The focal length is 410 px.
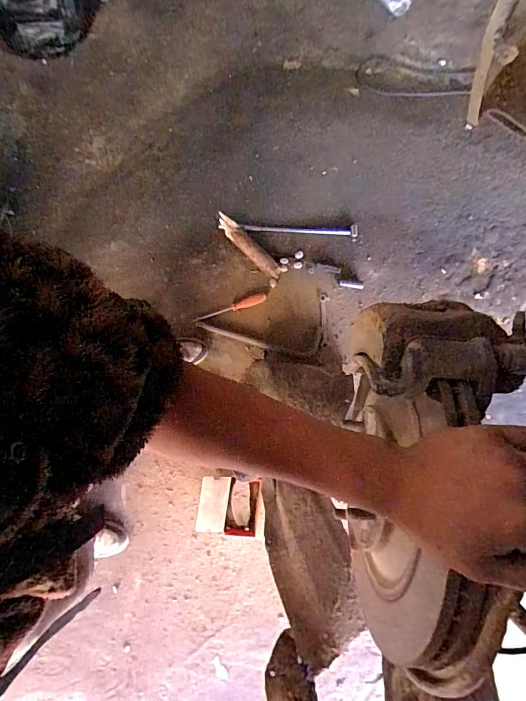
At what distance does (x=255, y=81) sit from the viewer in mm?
1838

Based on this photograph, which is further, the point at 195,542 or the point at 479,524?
the point at 195,542

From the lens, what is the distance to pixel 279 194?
157.5 cm

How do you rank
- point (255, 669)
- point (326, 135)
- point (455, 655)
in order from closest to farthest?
point (455, 655) < point (255, 669) < point (326, 135)

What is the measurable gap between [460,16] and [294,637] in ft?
7.53

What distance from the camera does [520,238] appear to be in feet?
5.00

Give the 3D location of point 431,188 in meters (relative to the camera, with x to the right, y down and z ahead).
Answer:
(0.642, -0.623, 1.567)

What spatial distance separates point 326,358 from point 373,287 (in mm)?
325

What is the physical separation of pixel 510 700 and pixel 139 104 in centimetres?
257.1

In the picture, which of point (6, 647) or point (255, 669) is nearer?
point (6, 647)

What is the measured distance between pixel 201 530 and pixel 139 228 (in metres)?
1.08

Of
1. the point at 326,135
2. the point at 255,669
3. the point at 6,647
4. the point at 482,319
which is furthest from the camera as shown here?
the point at 326,135

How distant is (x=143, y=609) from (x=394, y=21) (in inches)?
96.82

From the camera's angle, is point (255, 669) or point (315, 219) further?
point (315, 219)

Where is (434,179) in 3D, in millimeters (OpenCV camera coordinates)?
(655, -660, 1572)

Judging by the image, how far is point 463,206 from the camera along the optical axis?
153.4 centimetres

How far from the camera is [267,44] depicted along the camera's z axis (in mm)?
1642

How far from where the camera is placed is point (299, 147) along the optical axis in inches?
61.09

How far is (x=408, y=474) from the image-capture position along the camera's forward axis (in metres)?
0.29

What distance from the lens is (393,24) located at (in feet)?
5.71

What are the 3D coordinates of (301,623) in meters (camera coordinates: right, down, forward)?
(0.090, 0.644, 0.983)

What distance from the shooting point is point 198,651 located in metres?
1.31

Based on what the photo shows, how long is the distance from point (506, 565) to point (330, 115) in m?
1.68
